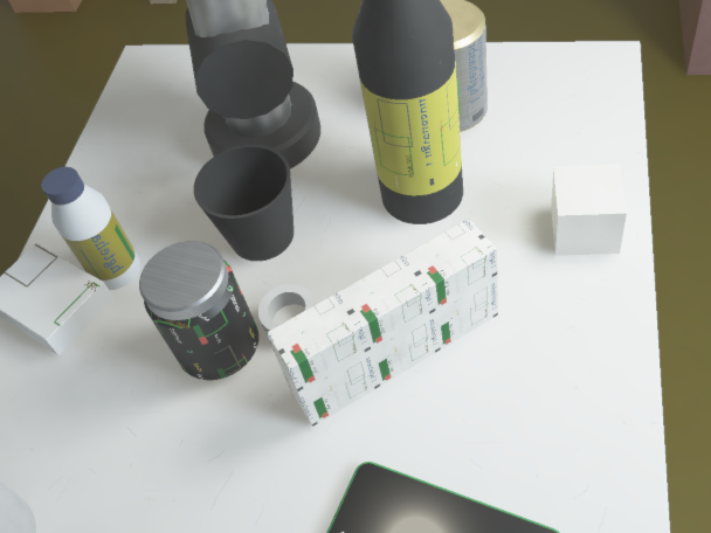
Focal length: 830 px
Please tell me whether the surface at (x=249, y=297) or the jar located at (x=199, y=310) is farther from the camera.
The surface at (x=249, y=297)
Please determine how far apart the cube located at (x=587, y=209) and the bottle located at (x=90, y=228) are.
16.0 in
How far into the scene is the bottle located at (x=90, y=228), counting from the camera?
27.1 in
What's the range from the camera to the surface at (x=701, y=236)?
64.9 in
From the camera, how far is the surface at (x=620, y=186)?
26.3 in
Not the pixel distance, the real one: how far is the jar located at (x=199, y=310) from the surface at (x=240, y=189)?
7.2 in
